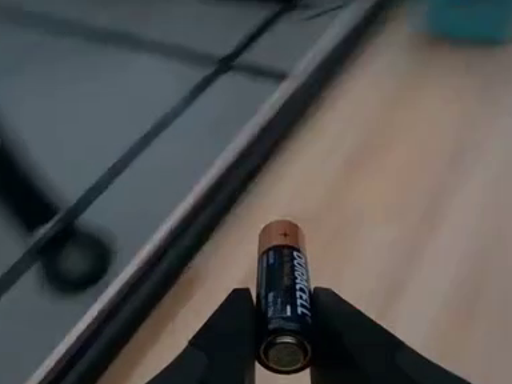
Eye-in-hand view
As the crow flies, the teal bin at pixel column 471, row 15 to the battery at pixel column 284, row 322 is 397mm.
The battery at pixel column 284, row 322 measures 12mm across.
